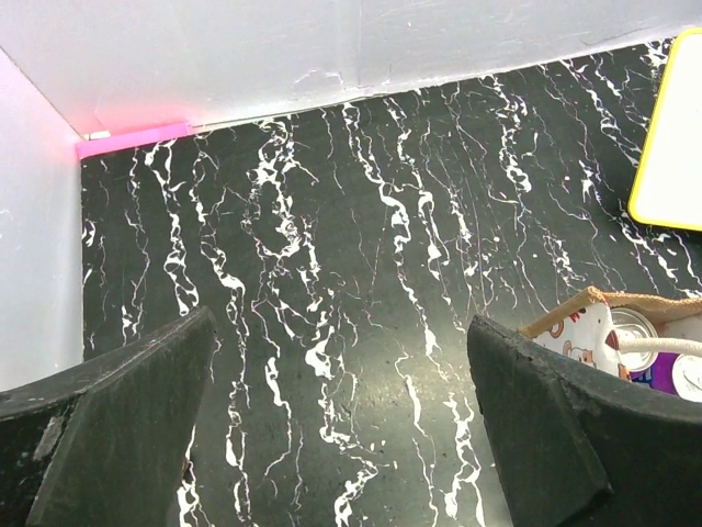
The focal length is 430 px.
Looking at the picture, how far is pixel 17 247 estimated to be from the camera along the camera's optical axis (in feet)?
1.421

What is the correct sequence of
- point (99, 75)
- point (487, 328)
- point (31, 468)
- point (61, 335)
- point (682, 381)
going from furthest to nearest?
point (99, 75)
point (61, 335)
point (682, 381)
point (487, 328)
point (31, 468)

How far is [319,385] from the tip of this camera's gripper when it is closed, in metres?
0.333

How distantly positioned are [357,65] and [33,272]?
464mm

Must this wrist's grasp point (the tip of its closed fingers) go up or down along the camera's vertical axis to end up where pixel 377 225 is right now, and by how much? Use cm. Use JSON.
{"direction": "up", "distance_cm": 6.9}

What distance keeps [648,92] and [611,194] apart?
0.634ft

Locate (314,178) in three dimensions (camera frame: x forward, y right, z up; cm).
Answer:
(56.4, -3.8, 11.5)

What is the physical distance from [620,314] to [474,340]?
0.969 feet

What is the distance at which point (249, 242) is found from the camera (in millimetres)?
530

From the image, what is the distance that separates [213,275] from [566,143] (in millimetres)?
494

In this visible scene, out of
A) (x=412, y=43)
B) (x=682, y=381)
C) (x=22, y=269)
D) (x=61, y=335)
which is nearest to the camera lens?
(x=682, y=381)

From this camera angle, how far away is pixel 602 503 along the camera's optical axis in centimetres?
7.1

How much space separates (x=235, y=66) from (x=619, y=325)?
514 mm

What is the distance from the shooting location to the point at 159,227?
1.772 feet

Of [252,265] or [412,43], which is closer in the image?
[252,265]

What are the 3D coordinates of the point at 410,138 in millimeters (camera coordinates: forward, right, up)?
(586, 92, 173)

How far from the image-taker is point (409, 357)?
47.3cm

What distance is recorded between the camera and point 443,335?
0.481m

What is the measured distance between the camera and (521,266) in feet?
1.676

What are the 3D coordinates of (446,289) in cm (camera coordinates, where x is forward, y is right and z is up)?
(50.2, 12.1, -2.7)

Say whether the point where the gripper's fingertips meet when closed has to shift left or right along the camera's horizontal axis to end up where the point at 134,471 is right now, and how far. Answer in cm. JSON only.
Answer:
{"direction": "left", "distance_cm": 4.5}

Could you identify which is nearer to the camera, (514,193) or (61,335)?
(61,335)

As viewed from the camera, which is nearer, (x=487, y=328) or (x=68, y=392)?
(x=68, y=392)

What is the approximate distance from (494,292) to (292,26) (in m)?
0.395

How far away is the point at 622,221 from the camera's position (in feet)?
1.742

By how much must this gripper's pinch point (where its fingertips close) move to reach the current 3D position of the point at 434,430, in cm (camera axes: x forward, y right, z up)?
(29.3, 9.7, -15.1)

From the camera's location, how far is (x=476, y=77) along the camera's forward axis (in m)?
0.625
